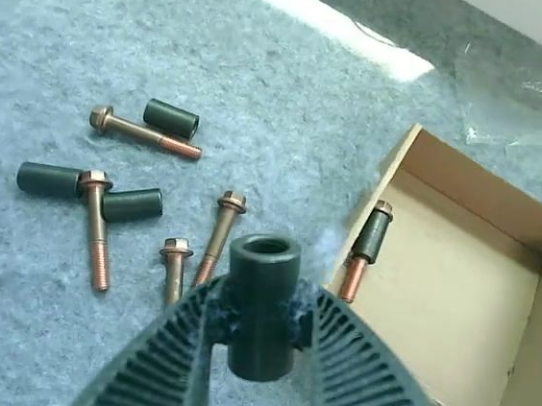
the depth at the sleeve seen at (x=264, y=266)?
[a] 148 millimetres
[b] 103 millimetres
[b]
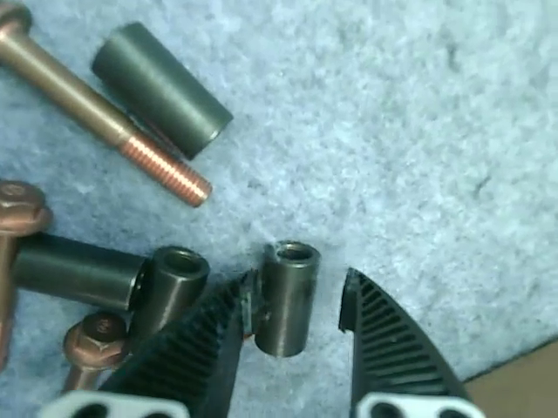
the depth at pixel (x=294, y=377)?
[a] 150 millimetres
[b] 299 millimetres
[a]
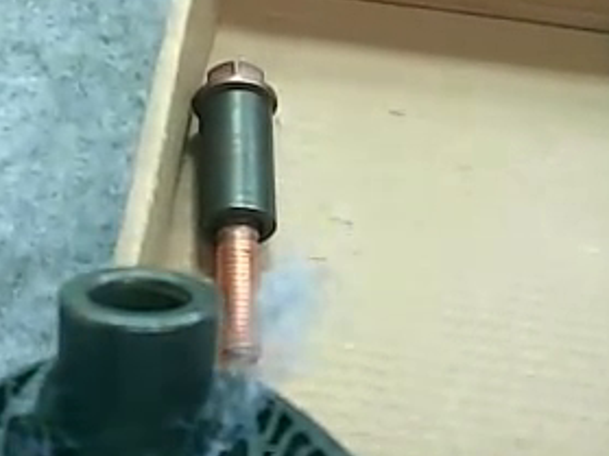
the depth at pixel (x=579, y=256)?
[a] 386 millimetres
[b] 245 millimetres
[b]
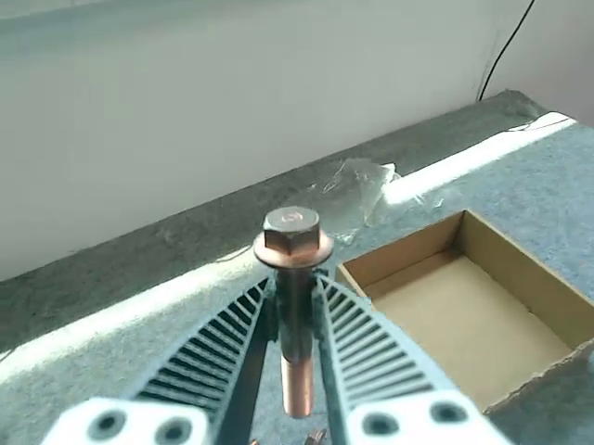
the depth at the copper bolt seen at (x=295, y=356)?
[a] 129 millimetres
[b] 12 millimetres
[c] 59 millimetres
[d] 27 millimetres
[a]
